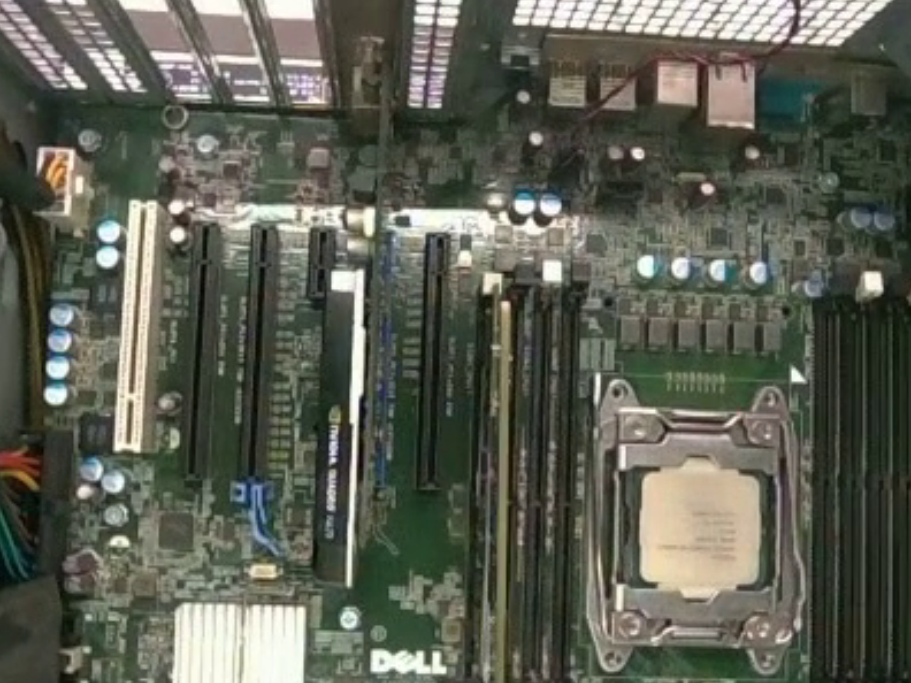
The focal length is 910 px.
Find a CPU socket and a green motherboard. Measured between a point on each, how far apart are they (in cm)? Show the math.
CPU socket: pixel (695, 557), depth ≈ 31.8 cm
Green motherboard: pixel (695, 240), depth ≈ 33.4 cm
Gap in the image plane ≈ 11.4 cm
Depth gap = 33.4 - 31.8 = 1.6 cm
Total distance = sqrt(gap in the image plane^2 + depth gap^2) = sqrt(11.4^2 + 1.6^2) = 11.5 cm
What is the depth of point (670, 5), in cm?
27.8
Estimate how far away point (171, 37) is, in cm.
27.2
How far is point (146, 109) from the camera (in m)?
0.33
